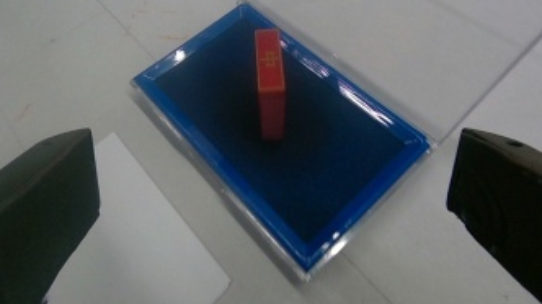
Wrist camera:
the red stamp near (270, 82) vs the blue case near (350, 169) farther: blue case
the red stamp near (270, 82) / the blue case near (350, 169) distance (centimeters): 5.7
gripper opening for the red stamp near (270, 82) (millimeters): 11
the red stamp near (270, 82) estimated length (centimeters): 5.1
